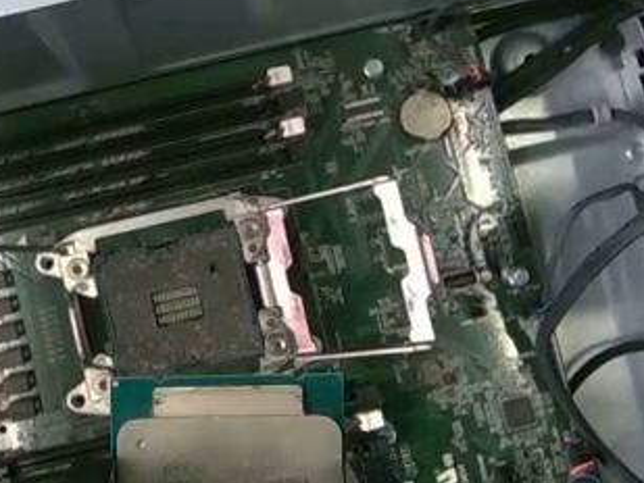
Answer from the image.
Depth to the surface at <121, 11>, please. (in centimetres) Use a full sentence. From where the picture was taken, the surface at <121, 11> is about 23 centimetres away.
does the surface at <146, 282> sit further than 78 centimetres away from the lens No
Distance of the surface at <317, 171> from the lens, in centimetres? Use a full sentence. The surface at <317, 171> is at a depth of 34 centimetres.
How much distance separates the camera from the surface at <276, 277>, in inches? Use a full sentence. Relative to the camera, the surface at <276, 277> sits at a depth of 13 inches.
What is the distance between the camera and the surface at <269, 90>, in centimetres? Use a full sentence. Seen from the camera, the surface at <269, 90> lies at a depth of 32 centimetres.
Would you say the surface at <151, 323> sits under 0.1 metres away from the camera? No
